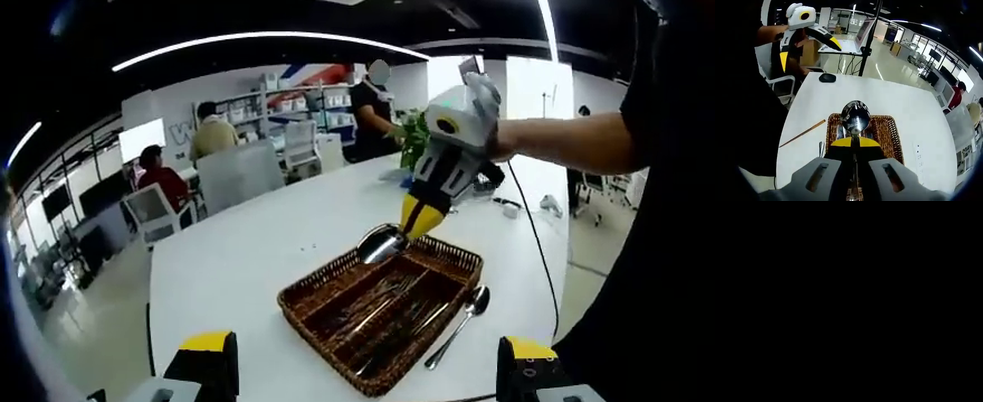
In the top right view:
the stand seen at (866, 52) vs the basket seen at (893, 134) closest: The basket
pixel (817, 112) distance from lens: 0.345m
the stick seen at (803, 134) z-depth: 0.267m
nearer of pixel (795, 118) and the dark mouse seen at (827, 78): Pixel (795, 118)
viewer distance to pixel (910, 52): 3.947m
